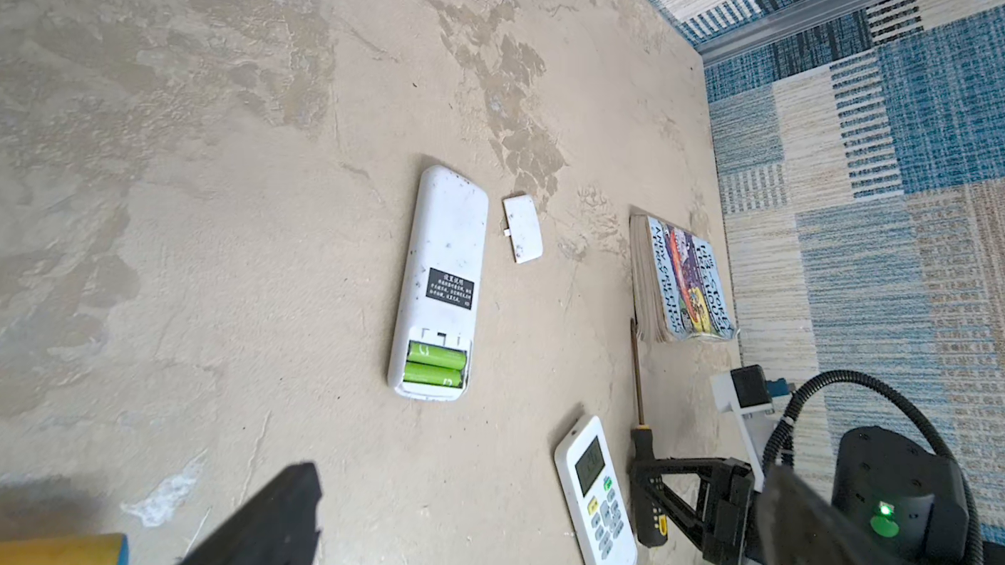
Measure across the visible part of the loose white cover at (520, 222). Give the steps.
Physical span ≈ 5.0 cm
Endpoints: (515, 196), (529, 260)
Apparent span = √((529 - 515)² + (260 - 196)²) = 66 px
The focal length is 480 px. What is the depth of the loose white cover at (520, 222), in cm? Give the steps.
Distance from the camera = focal length · physical span / apparent span = 480 · 5.0 / 66 = 36.4 cm
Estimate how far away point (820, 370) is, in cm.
72.8
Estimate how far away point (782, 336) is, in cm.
76.5
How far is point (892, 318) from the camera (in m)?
0.677
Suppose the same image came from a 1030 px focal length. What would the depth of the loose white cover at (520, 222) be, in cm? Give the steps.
Distance from the camera = focal length · physical span / apparent span = 1030 · 5.0 / 66 = 78.0 cm
